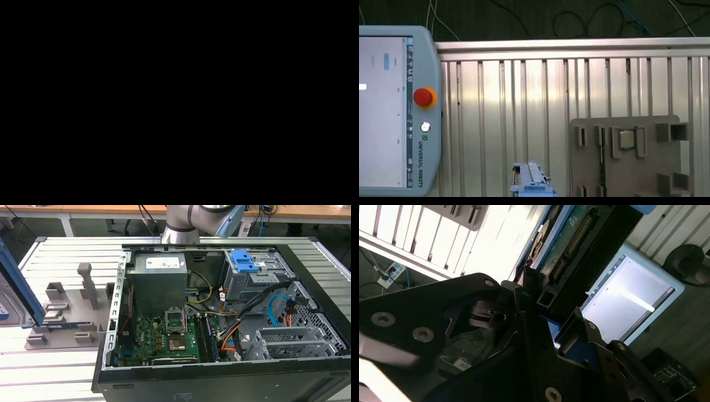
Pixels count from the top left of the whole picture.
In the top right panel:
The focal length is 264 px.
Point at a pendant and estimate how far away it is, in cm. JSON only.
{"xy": [369, 111], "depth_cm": 45.2}
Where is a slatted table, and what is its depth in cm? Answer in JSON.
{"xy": [479, 119], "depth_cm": 48.9}
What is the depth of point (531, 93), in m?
0.49
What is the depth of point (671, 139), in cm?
48.9
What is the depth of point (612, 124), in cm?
48.5
